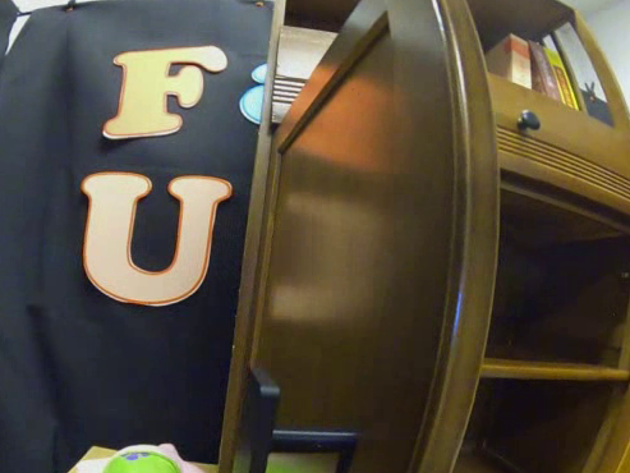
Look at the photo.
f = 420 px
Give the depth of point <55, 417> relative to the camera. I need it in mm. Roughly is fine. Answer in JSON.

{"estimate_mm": 759}

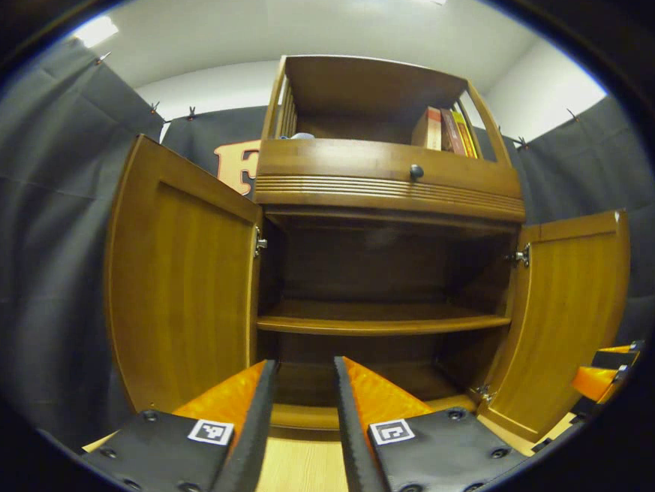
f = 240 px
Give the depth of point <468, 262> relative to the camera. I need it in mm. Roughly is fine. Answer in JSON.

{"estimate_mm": 638}

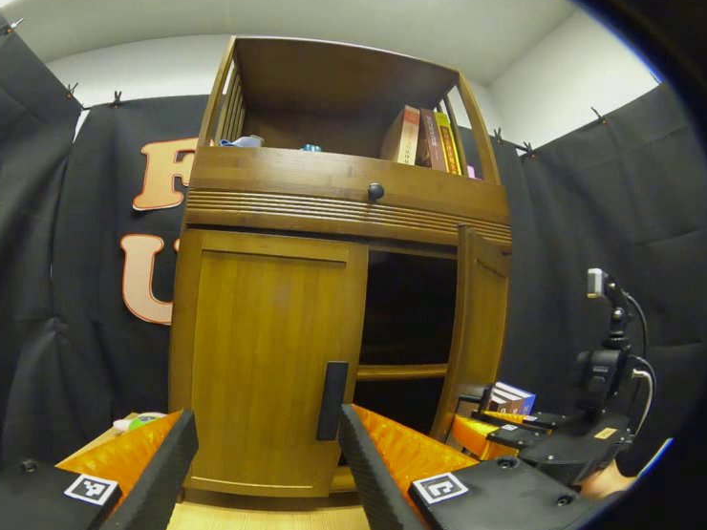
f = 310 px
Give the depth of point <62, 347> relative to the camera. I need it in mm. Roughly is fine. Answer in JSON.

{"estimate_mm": 619}

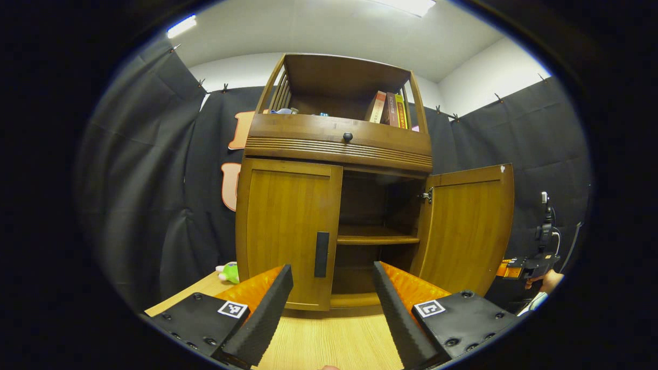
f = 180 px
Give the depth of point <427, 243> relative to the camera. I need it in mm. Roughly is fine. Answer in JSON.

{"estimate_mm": 417}

